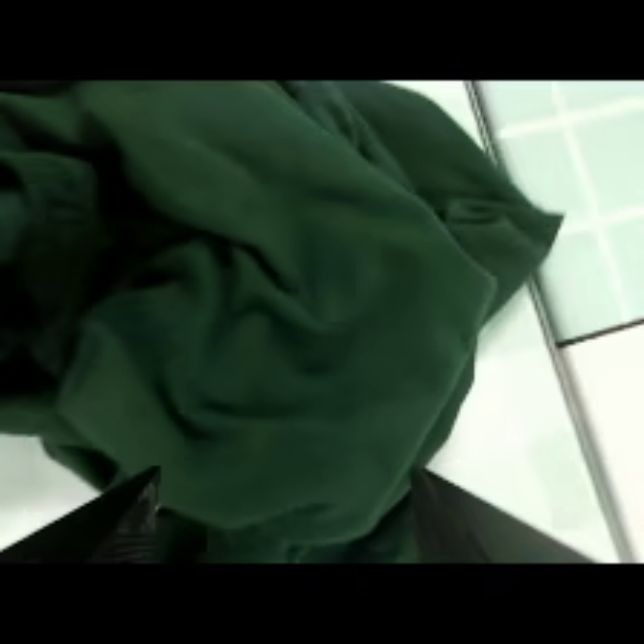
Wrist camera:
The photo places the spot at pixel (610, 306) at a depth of 307 millimeters.
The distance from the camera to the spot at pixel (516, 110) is 312 millimeters.
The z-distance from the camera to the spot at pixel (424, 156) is 304 millimeters.
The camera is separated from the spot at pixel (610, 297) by 307 millimeters.
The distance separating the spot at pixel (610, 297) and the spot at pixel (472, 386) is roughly 78 millimeters.
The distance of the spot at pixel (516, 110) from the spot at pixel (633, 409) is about 150 millimeters.
